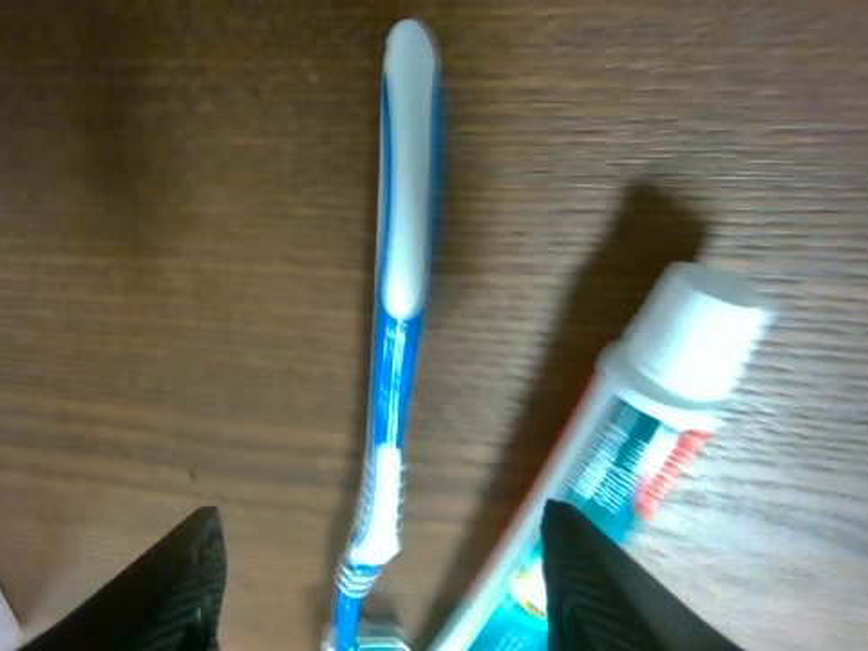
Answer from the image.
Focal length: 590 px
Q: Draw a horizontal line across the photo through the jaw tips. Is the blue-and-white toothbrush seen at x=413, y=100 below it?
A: No.
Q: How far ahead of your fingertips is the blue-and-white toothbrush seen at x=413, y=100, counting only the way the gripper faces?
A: The blue-and-white toothbrush seen at x=413, y=100: 28 millimetres.
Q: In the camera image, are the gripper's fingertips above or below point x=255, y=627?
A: The gripper's fingertips appear above point x=255, y=627 in the camera image.
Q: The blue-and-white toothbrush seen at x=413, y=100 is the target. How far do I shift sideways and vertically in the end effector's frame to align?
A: Move the gripper 7 millimetres to the right and 65 millimetres up.
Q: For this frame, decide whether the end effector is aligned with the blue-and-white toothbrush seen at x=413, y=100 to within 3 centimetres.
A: No
